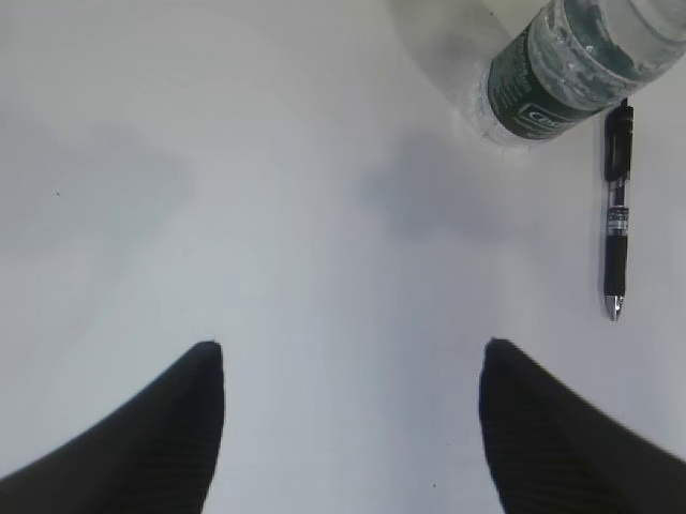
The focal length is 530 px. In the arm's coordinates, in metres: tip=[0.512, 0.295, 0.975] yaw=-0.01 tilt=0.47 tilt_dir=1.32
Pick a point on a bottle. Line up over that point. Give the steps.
Bottle: at (584, 54)
Going straight down, the gripper lands at: (308, 321)
Offset right in the picture ≈ 0.114 m
Offset up in the picture ≈ 0.123 m
Picture right, in the arm's axes = (cos(yaw), sin(yaw)) = (cos(-0.01), sin(-0.01)) = (1.000, -0.010)
Picture up, in the arm's axes = (-sin(yaw), cos(yaw)) = (0.010, 1.000)
Move = offset right * picture right + offset up * picture up = 0.114 * (1.000, -0.010) + 0.123 * (0.010, 1.000) = (0.115, 0.122) m
New position = tip + move = (0.512, 0.295) + (0.115, 0.122) = (0.627, 0.417) m
Distance to move = sqrt(0.115^2 + 0.122^2) = 0.168 m
Lined up before the move (within 0.02 m)? 0.168 >= 0.02, so no
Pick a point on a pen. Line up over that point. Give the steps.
Pen: at (620, 120)
Going straight down, the gripper lands at: (308, 321)
Offset right in the picture ≈ 0.200 m
Offset up in the picture ≈ 0.130 m
Picture right, in the arm's axes = (cos(yaw), sin(yaw)) = (cos(-0.01), sin(-0.01)) = (1.000, -0.010)
Picture up, in the arm's axes = (-sin(yaw), cos(yaw)) = (0.010, 1.000)
Move = offset right * picture right + offset up * picture up = 0.200 * (1.000, -0.010) + 0.130 * (0.010, 1.000) = (0.201, 0.128) m
New position = tip + move = (0.512, 0.295) + (0.201, 0.128) = (0.713, 0.423) m
Distance to move = sqrt(0.201^2 + 0.128^2) = 0.238 m
Lined up before the move (within 0.02 m)? 0.238 >= 0.02, so no
